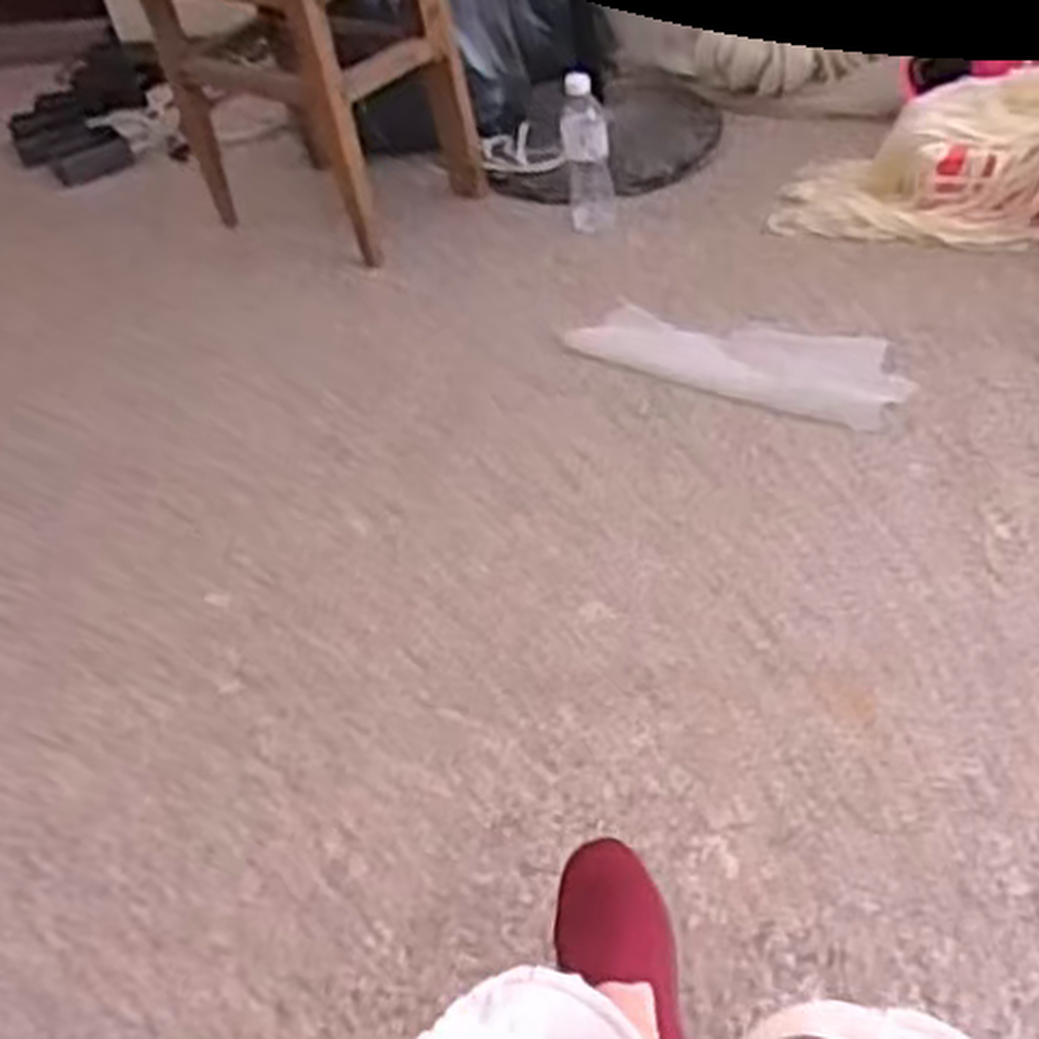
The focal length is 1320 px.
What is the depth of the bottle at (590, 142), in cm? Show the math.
Edge pixels: (578, 71), (593, 233)
Physical span ≈ 21.8 cm
Apparent span = sqrt((593 - 578)^2 + (233 - 71)^2) = 163 px
Depth = focal length * physical span / apparent span = 1320 * 21.8 / 163 = 176.5 cm
